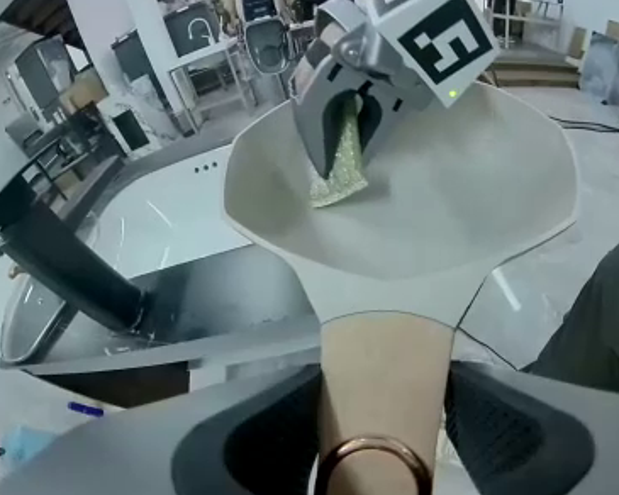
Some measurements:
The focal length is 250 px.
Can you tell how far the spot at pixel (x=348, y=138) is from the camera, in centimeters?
22.6 centimeters

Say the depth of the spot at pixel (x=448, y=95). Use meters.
0.161 meters

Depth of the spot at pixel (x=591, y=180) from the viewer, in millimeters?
1036 millimeters

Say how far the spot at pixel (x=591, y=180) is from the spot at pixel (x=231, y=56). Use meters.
3.326 meters

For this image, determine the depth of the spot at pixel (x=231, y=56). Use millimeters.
2284 millimeters

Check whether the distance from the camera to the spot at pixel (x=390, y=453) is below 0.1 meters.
yes

